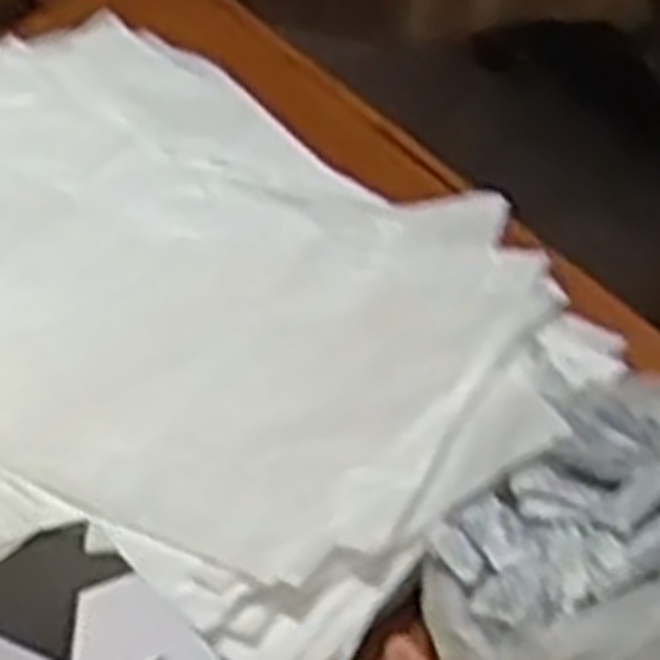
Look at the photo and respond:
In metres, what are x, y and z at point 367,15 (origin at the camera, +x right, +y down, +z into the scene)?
(0.026, -0.225, 1.153)

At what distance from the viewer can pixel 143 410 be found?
0.747 m

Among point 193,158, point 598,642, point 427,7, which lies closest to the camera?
point 598,642

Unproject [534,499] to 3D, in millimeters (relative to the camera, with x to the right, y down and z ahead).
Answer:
(91, 75, 690)

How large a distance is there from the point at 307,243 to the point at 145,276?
8.7 cm

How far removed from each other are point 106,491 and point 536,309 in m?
0.231

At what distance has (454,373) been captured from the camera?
0.744 m

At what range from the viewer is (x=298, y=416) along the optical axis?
2.419 feet

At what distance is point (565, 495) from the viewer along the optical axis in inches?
27.13

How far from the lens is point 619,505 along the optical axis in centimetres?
68.2

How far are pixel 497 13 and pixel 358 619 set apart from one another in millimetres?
617

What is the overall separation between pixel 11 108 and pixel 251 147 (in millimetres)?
136

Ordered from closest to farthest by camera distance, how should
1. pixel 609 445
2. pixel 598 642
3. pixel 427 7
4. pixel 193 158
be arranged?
1. pixel 598 642
2. pixel 609 445
3. pixel 193 158
4. pixel 427 7

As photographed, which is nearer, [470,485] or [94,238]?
[470,485]

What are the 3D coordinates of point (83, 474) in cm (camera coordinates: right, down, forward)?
(-11.5, 6.7, 71.7)

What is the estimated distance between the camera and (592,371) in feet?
2.549

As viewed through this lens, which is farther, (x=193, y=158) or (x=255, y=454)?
(x=193, y=158)

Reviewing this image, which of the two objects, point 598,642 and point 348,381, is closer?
point 598,642

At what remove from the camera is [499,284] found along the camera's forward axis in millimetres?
787

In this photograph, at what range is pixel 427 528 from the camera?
67.7 cm

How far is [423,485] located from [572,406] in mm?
80

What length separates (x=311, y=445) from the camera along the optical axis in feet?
2.347

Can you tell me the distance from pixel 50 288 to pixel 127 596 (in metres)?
0.307
